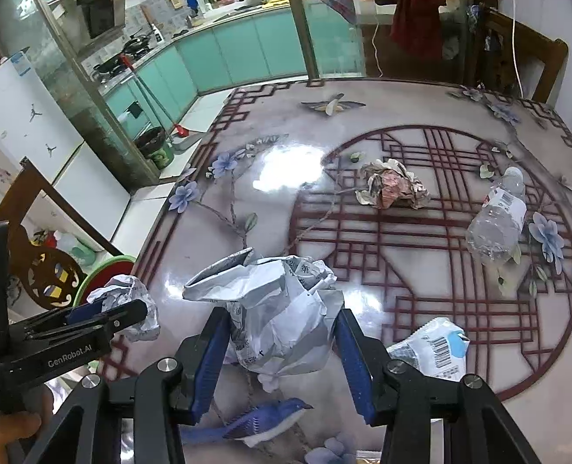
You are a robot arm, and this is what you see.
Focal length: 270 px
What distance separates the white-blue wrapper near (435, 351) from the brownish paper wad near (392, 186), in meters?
approximately 0.18 m
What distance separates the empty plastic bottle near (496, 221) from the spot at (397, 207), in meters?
approximately 0.13 m
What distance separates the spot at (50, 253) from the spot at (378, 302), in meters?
approximately 0.74 m
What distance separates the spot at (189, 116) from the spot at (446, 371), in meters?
approximately 2.70 m
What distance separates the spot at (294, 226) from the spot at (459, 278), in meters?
approximately 0.21 m
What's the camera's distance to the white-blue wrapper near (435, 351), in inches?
approximately 8 in
